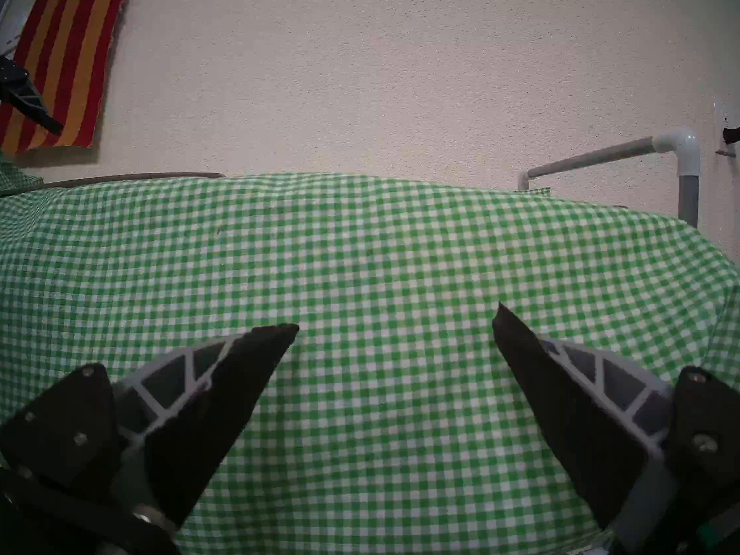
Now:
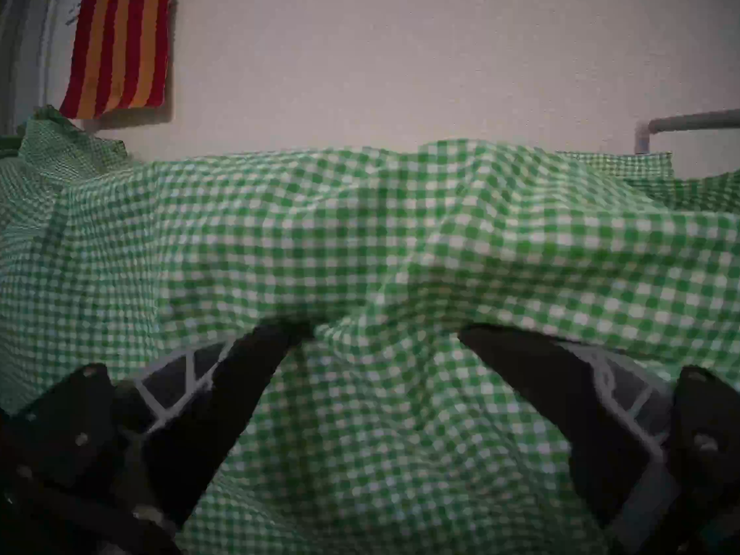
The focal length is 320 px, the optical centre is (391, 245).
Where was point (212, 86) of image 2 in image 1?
[141, 127]
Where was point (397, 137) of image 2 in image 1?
hidden
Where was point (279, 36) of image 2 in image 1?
[212, 92]
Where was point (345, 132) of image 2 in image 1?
hidden
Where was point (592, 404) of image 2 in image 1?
on the gripper
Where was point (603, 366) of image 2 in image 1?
on the gripper
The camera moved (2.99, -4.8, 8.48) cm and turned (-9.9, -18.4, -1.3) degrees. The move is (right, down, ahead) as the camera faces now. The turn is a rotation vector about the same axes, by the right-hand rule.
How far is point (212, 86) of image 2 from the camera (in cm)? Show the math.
Same point in image 1: (141, 127)
Lens distortion: too large to triangulate
Depth ≈ 46.0 cm
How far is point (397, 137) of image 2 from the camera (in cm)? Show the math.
Same point in image 1: hidden, so can't triangulate
Depth ≈ 38.6 cm
